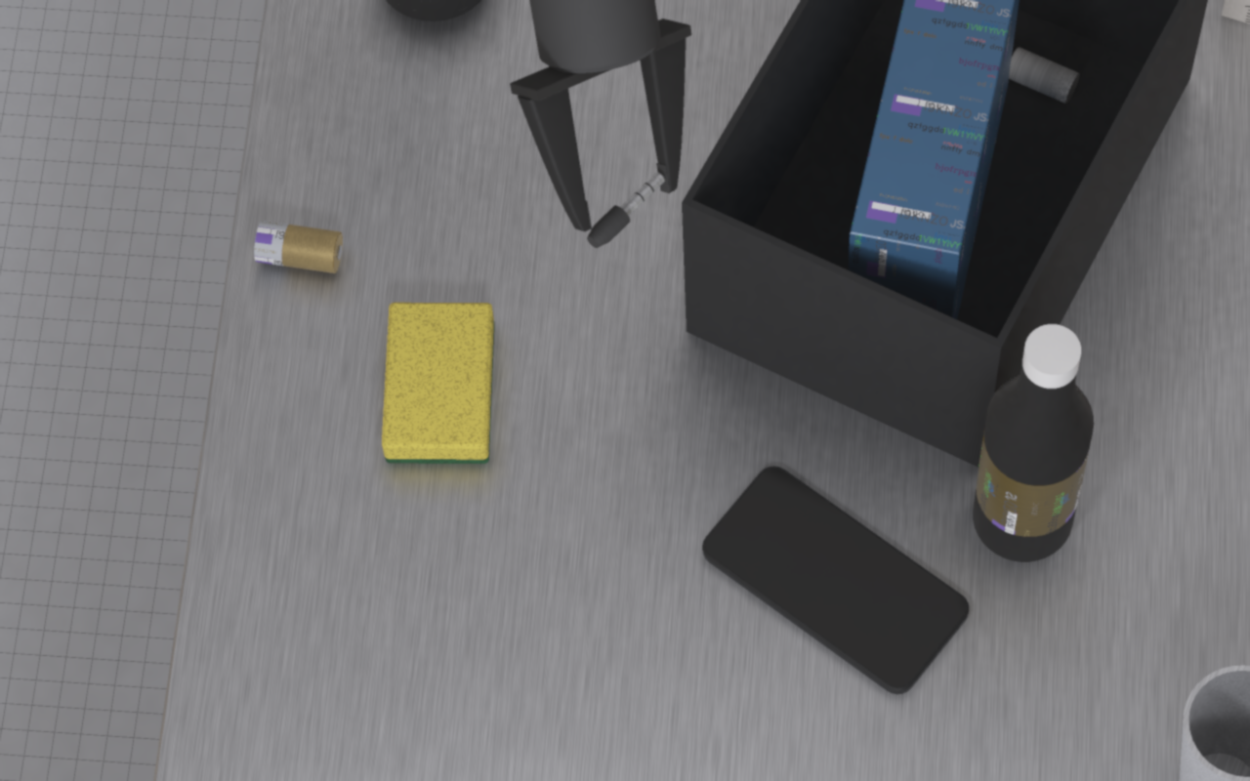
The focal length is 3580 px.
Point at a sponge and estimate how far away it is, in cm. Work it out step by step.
Pixel: (438, 383)
Edges: (435, 463), (441, 303)
Apparent size = √((441 − 435)² + (463 − 303)²) = 160 px
Real size ≈ 10.0 cm
Distance from the camera = focal length × real size / apparent size = 3580 × 10.0 / 160 = 223.8 cm
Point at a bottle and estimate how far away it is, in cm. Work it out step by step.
Pixel: (1034, 451)
Edges: (983, 434), (1088, 451)
Apparent size = √((1088 − 983)² + (451 − 434)²) = 106 px
Real size ≈ 5.9 cm
Distance from the camera = focal length × real size / apparent size = 3580 × 5.9 / 106 = 199.3 cm
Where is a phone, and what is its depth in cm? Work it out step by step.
Pixel: (836, 579)
Edges: (733, 505), (938, 653)
Apparent size = √((938 − 733)² + (653 − 505)²) = 253 px
Real size ≈ 15.1 cm
Distance from the camera = focal length × real size / apparent size = 3580 × 15.1 / 253 = 213.7 cm
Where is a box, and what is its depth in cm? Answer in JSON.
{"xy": [933, 148], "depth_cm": 204.0}
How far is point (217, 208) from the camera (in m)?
3.12
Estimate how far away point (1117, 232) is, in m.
2.20
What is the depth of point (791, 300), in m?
2.07
